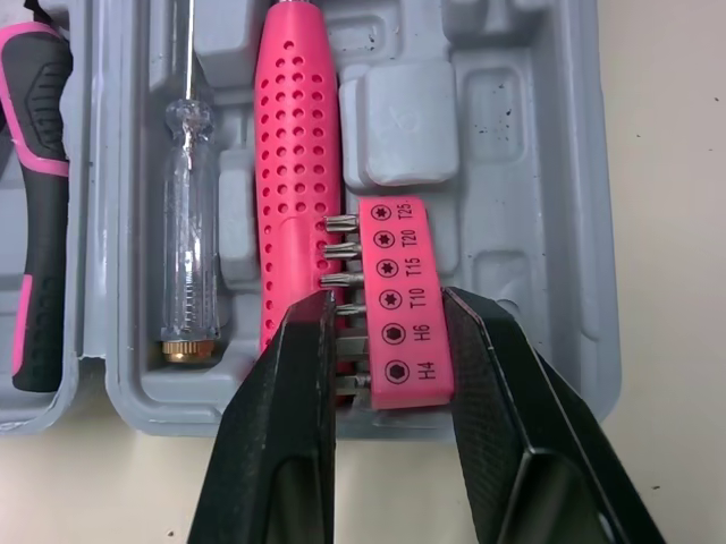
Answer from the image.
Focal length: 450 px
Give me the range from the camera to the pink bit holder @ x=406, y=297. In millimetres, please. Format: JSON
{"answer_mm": 97}
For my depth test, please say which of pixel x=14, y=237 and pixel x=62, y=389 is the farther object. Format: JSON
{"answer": "pixel x=14, y=237"}
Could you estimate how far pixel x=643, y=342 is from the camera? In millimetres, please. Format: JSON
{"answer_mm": 111}
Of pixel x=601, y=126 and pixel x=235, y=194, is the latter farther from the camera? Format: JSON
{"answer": true}
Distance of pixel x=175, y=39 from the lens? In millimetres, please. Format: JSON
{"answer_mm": 119}
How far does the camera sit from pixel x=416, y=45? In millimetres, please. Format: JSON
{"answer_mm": 115}
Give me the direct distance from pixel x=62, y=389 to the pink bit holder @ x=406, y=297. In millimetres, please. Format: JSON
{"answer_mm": 92}
